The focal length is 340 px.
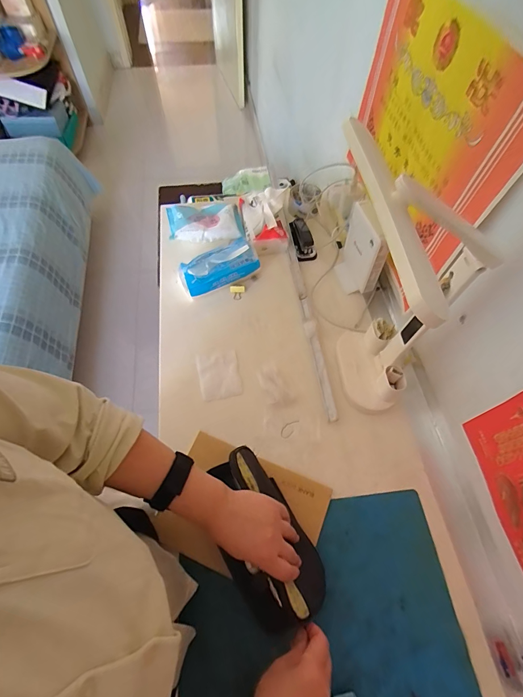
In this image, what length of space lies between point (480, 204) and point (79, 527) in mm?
565

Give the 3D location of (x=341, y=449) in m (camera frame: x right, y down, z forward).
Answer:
(0.138, 0.173, 0.579)

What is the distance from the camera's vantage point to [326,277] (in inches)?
30.45

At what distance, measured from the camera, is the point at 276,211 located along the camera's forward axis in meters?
0.79

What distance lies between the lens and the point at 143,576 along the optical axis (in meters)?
0.28

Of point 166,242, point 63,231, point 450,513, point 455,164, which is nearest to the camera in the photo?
point 455,164

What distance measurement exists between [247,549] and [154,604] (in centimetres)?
14.4

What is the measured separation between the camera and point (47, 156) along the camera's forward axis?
1418mm

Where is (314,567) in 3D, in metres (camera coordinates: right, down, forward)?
(0.074, 0.306, 0.471)

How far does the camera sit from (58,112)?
1896 millimetres

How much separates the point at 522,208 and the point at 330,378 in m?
0.37

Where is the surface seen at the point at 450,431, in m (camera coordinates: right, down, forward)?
(0.330, 0.144, 0.588)

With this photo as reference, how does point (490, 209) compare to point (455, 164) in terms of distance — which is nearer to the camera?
point (490, 209)

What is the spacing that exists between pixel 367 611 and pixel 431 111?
756 millimetres

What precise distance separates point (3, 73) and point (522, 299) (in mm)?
2494

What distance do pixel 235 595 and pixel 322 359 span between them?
40.7 cm

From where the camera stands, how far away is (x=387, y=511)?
54.0 cm

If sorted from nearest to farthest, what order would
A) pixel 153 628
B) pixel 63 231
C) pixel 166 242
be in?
pixel 153 628 < pixel 166 242 < pixel 63 231

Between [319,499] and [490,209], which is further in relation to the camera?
[319,499]

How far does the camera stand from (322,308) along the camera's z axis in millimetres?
722

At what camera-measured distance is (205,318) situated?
74.7cm

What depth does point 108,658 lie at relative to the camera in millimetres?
216
